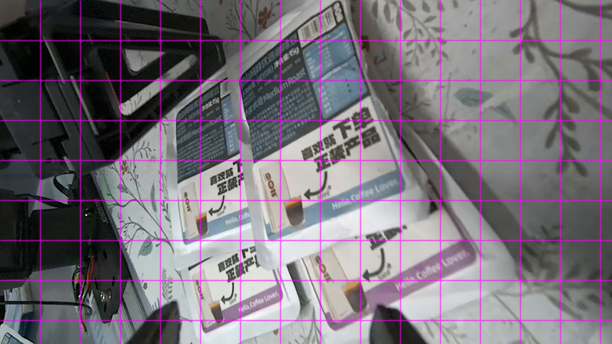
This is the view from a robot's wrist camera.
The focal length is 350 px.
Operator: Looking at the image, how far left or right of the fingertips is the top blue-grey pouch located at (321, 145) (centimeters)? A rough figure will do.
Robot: right by 2 centimetres
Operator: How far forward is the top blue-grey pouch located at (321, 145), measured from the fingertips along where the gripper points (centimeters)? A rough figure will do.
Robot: 8 centimetres
